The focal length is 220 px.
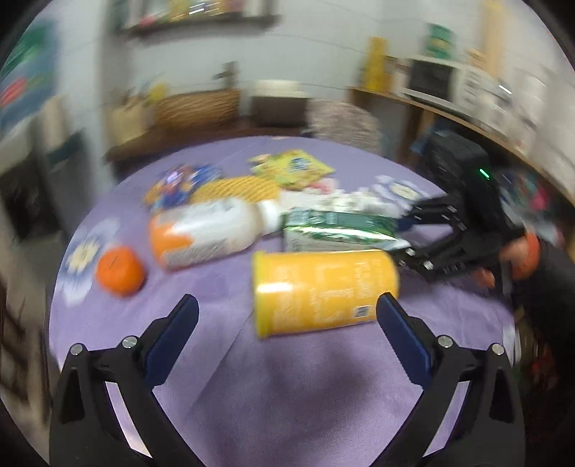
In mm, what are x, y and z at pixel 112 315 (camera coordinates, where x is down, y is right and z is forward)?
(86, -181, 164)

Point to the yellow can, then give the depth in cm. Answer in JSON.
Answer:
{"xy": [323, 291], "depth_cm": 15.0}

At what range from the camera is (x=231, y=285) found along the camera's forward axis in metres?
0.217

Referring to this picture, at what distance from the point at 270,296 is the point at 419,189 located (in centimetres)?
45.8

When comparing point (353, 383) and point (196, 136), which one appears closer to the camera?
point (353, 383)

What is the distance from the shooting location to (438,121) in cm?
71.8

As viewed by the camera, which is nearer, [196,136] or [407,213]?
[407,213]

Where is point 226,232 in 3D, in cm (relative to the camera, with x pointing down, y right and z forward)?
(0.0, -6.0, 21.6)

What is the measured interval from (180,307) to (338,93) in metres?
1.476

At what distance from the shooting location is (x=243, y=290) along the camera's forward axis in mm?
213

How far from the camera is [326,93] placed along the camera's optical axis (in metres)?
1.162

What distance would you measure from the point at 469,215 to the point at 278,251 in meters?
0.216

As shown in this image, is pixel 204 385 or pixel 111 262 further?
pixel 111 262

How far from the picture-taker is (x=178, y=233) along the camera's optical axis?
19.3cm

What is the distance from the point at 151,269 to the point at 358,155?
1.819 feet

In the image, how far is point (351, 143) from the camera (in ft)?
2.909

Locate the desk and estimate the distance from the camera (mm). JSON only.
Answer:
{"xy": [305, 388], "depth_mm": 143}

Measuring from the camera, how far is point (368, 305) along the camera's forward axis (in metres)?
0.153

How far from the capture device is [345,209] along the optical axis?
27.9 centimetres
